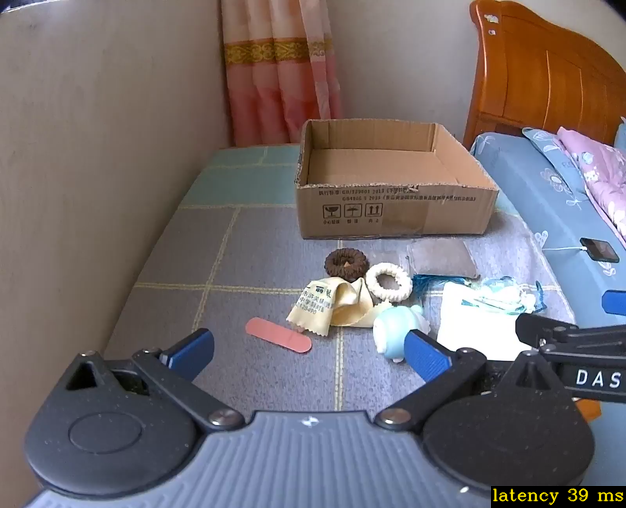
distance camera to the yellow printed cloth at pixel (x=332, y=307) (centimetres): 26.1
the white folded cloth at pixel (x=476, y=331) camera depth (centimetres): 25.1
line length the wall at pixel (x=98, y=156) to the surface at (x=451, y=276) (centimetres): 43.2
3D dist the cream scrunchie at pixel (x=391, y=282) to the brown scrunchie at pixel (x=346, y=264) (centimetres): 5.4
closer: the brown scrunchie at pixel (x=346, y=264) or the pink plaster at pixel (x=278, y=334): pink plaster
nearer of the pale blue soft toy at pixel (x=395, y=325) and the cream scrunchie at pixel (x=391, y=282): pale blue soft toy
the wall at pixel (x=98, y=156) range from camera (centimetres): 25.3
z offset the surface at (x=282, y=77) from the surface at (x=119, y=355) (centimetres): 42.3
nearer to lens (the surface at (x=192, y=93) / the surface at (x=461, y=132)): surface at (x=192, y=93)
